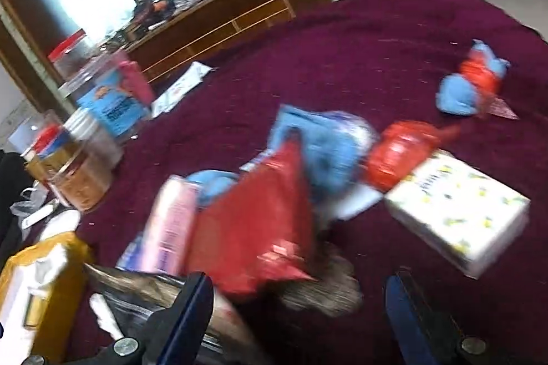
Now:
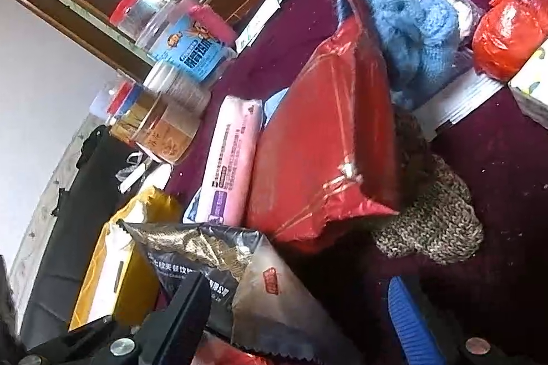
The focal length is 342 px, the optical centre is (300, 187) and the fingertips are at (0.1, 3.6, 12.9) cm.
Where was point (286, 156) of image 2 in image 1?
[228, 234]
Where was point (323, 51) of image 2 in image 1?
[263, 163]
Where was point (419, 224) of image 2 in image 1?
[315, 288]
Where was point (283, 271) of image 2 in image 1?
[226, 313]
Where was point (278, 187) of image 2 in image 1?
[220, 255]
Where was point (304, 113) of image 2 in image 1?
[249, 209]
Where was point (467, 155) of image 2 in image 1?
[351, 243]
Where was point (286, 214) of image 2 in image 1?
[227, 273]
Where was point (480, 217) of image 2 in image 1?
[361, 286]
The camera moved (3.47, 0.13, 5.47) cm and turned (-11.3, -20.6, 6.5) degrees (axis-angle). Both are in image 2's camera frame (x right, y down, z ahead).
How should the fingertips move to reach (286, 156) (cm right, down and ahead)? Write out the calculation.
In image 1: (228, 234)
Lens distortion: small
With the camera's turn undone = (228, 234) rotated by (11.3, 20.6, -6.5) degrees = (354, 166)
Shift in x = 354 - 286 = 68 px
Pixels from centre = 354 - 300 = 54 px
Depth = (focal length * move right - pixels from centre * move ahead) / shift = (342 * 3.47 - 54 * 5.47) / 68 = (1186.74 - 295.38) / 68 = 891.36 / 68 = 13.1 cm
Right of the camera = (x - centre x) * depth / focal length = (286 - 300) * 13.1 / 342 = -0.5 cm
Down from the camera = (y - centre y) * depth / focal length = (156 - 187) * 13.1 / 342 = -1.2 cm
From the fingertips = (right, down, depth) - fingertips = (-0.5, -1.2, 13.1) - (0.1, 3.6, 12.9) = (-0.6, -4.8, 0.2) cm
Between the fingers? no
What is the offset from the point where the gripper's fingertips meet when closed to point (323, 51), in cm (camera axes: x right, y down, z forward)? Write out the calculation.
In image 1: (263, 163)
Lens distortion: small
With the camera's turn undone = (263, 163) rotated by (11.3, 20.6, -6.5) degrees = (382, 89)
Shift in x = 382 - 323 = 59 px
Pixels from centre = 382 - 300 = 82 px
Depth = (focal length * move right - pixels from centre * move ahead) / shift = (342 * 3.47 - 82 * 5.47) / 59 = (1186.74 - 448.54) / 59 = 738.2 / 59 = 12.5 cm
Right of the camera ≈ 0.9 cm
Down from the camera ≈ -5.3 cm
From the fingertips = (right, down, depth) - fingertips = (0.9, -5.3, 12.5) - (0.1, 3.6, 12.9) = (0.8, -8.9, -0.4) cm
Between the fingers? no
